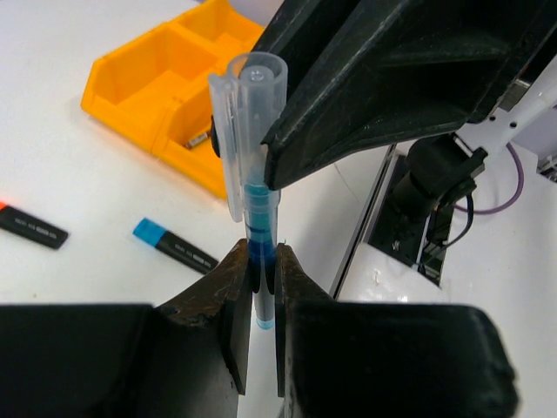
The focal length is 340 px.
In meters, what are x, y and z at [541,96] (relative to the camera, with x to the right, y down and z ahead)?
(0.269, -0.118, 0.345)

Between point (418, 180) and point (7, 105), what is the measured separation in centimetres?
56.4

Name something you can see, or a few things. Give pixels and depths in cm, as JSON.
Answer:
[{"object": "thin blue pen", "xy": [253, 174], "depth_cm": 8.5}]

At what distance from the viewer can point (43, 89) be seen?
489 millimetres

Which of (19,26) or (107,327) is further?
(19,26)

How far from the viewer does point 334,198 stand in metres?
0.508

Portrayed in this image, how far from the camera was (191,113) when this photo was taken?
0.460 m

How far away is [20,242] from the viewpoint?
373mm

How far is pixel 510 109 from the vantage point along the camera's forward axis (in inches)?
13.78

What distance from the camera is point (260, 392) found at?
343 millimetres

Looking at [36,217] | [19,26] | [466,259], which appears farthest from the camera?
[19,26]

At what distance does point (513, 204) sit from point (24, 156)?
75.4cm

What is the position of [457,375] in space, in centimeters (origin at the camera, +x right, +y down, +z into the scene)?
(1.6, 1.4, 3.0)

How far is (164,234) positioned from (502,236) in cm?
51.9

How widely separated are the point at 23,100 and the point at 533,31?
1.901 ft

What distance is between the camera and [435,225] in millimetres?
527

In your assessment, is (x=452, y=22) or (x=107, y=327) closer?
(x=107, y=327)

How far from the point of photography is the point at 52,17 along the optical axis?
1.873 ft
